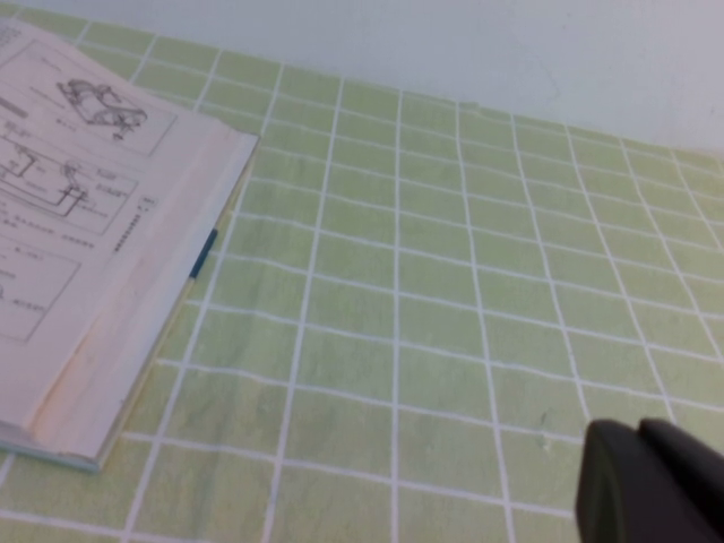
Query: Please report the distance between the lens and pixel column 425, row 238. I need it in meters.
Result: 0.418 m.
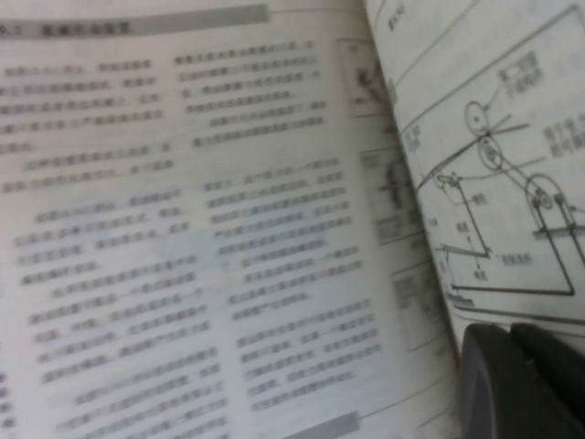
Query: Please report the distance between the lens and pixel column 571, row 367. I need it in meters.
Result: 0.091 m.
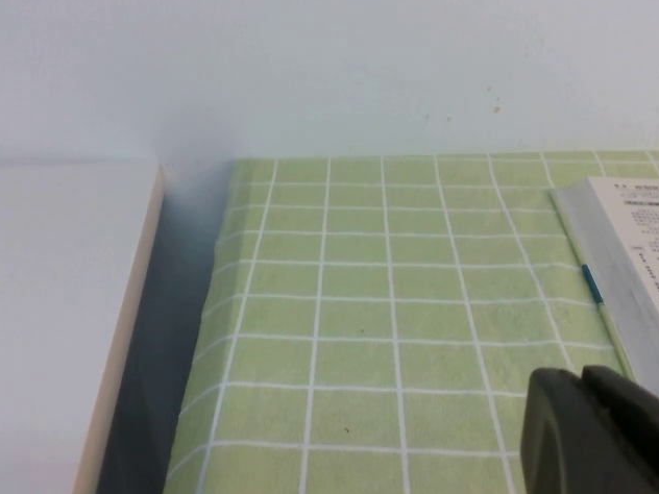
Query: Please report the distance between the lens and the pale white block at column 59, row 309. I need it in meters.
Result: 0.429 m.
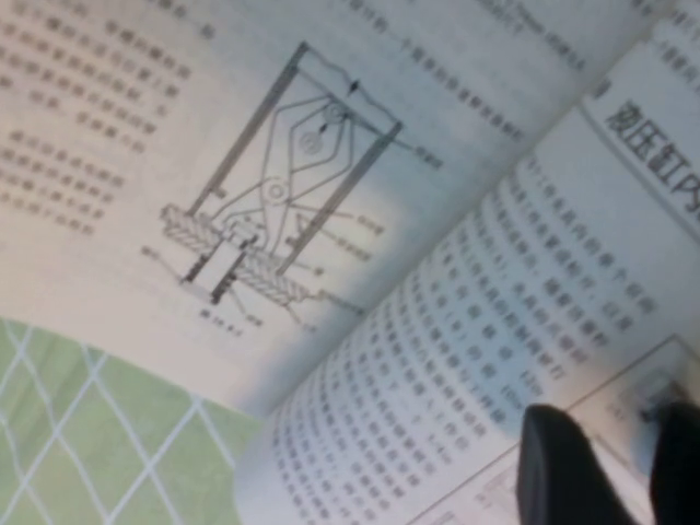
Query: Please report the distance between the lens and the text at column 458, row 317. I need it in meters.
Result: 0.153 m.
